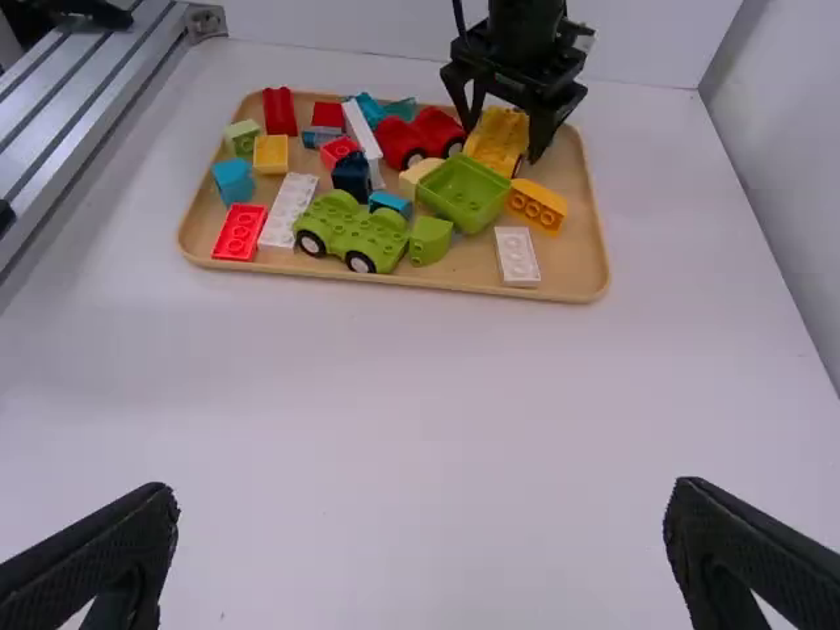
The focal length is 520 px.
If the gripper were to line up with the tan tray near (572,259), would it shift left or right? Answer: right
lateral delta fingertips to the green car near (336,226)
Say it as you would aloud. Answer: left: three inches
How much approach distance remains between the fingertips and the green car near (336,226)? Say it as you would aloud. Answer: fourteen inches
What forward advance puts the fingertips level with the tan tray? Say it as you would aloud. Answer: fifteen inches
